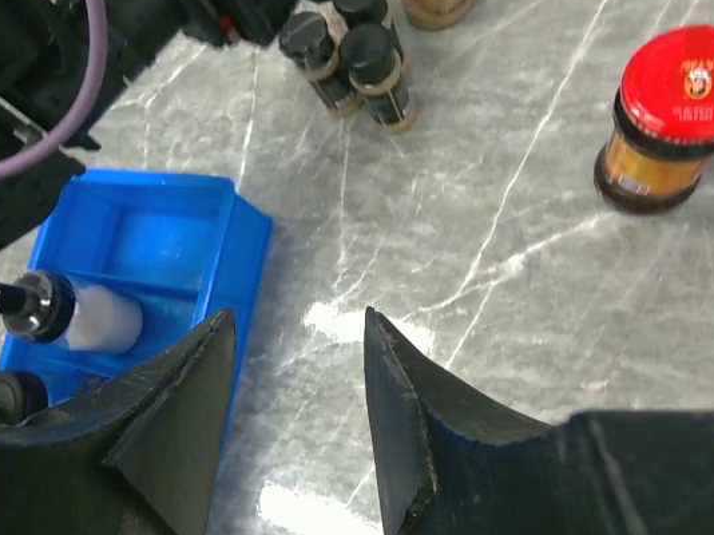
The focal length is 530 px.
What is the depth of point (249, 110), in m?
0.540
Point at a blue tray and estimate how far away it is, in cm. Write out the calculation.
Position in the image: (166, 226)
Endpoints: (30, 260), (250, 323)
Apparent size = sqrt((250 - 30)^2 + (323 - 260)^2) = 229 px
True size ≈ 20.8 cm
Distance from the camera = focal length * true size / apparent size = 530 * 20.8 / 229 = 48.1 cm
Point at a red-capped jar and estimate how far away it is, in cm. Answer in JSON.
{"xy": [674, 113], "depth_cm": 26.8}
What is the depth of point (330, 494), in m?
0.412
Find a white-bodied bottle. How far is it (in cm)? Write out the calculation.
Position in the image: (79, 317)
Endpoints: (53, 343), (67, 275)
Apparent size = sqrt((67 - 53)^2 + (343 - 275)^2) = 69 px
True size ≈ 5.7 cm
Distance from the camera = focal length * true size / apparent size = 530 * 5.7 / 69 = 43.8 cm
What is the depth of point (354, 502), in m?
0.405
